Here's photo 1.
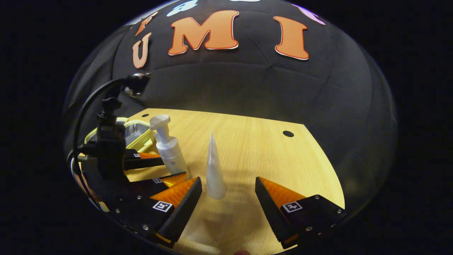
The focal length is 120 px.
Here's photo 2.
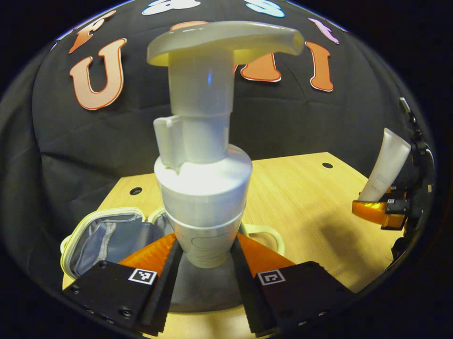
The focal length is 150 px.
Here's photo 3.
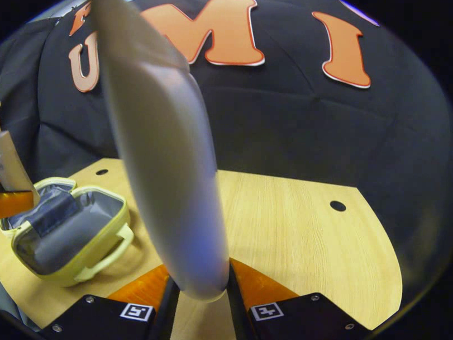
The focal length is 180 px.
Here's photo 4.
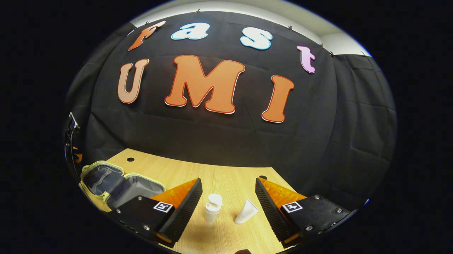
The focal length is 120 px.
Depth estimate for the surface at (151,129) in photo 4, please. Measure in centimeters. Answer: 55.6 centimetres.
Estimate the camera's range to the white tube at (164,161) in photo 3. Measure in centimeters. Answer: 5.7 centimetres.
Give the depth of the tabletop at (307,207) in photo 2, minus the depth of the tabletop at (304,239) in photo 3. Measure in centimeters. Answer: 7.1 centimetres.
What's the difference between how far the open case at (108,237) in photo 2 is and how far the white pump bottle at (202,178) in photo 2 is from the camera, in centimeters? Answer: 20.6 centimetres.
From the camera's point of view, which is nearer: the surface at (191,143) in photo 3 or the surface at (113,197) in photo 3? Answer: The surface at (191,143) in photo 3.
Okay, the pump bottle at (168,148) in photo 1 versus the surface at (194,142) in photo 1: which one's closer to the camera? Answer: The pump bottle at (168,148) in photo 1.
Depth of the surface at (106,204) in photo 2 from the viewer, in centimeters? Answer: 44.8 centimetres.
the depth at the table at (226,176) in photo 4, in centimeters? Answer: 60.1 centimetres.
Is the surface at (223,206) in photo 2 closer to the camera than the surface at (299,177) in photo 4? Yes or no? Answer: Yes.
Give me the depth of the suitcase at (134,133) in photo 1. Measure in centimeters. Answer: 40.7 centimetres.
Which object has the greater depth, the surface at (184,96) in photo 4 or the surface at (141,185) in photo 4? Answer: The surface at (184,96) in photo 4.
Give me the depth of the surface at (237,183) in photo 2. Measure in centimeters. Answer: 7.0 centimetres.
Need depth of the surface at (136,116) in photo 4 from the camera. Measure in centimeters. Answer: 50.9 centimetres.
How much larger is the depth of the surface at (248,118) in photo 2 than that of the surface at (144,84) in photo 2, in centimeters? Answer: 18.6 centimetres.
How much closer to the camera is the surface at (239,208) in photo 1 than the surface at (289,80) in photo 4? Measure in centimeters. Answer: 33.9 centimetres.
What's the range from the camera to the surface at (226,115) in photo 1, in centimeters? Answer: 61.1 centimetres.
